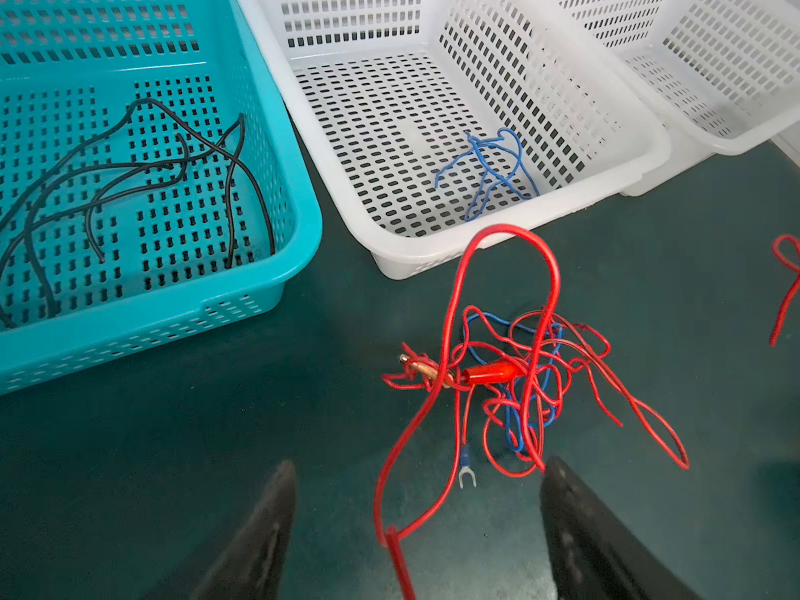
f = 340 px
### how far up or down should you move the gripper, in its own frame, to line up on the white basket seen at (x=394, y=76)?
Up: 118 millimetres

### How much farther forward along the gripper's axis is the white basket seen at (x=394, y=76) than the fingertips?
390 millimetres

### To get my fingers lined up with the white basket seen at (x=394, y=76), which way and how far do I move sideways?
Left: 20 millimetres

